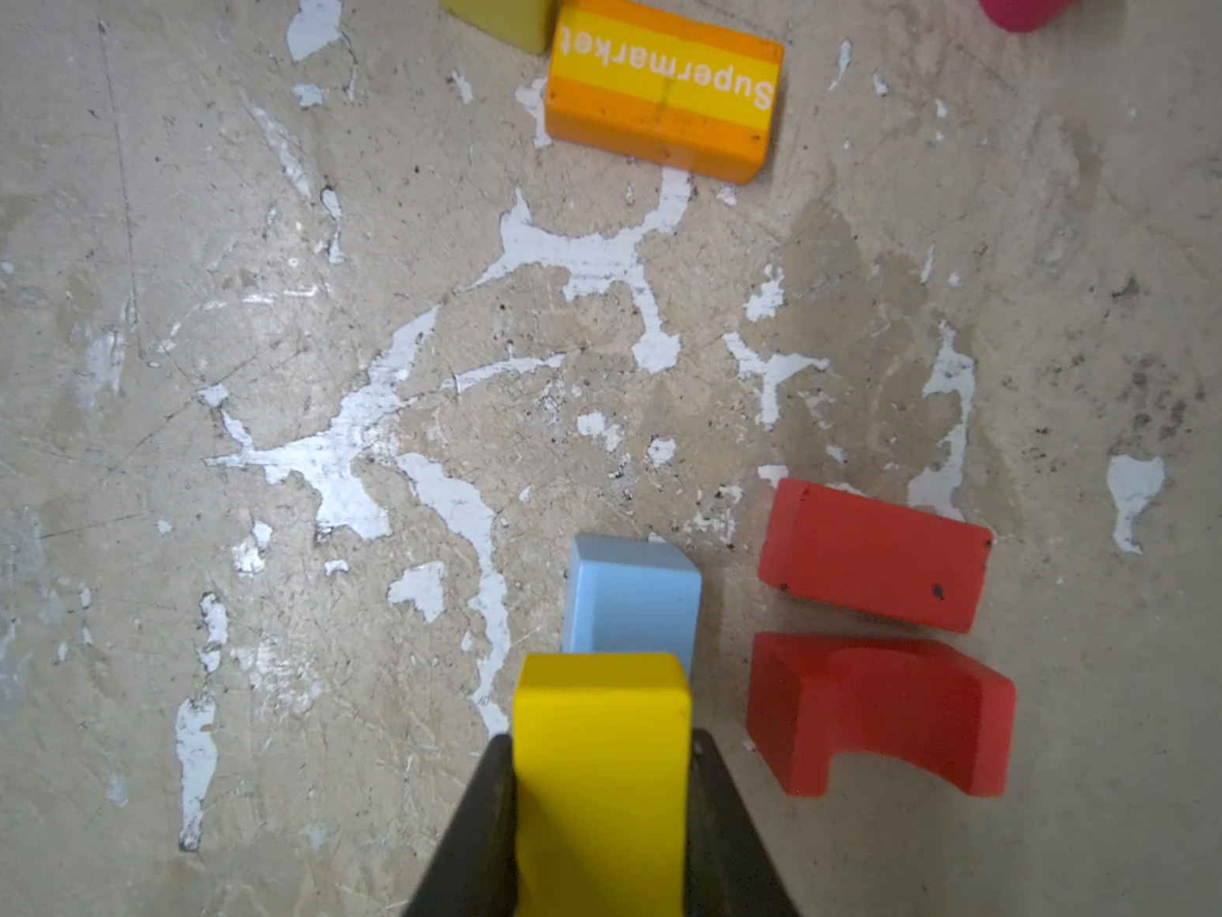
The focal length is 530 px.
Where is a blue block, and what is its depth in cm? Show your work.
Pixel: (633, 590)
Endpoints: (568, 596), (698, 612)
Apparent size = √((698 − 568)² + (612 − 596)²) = 131 px
Actual size ≈ 3.2 cm
Depth = focal length × actual size / apparent size = 530 × 3.2 / 131 = 12.9 cm
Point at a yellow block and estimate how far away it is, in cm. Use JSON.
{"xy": [600, 725], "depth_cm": 8.1}
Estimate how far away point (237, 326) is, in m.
0.140
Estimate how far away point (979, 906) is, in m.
0.176
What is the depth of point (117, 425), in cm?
13.9
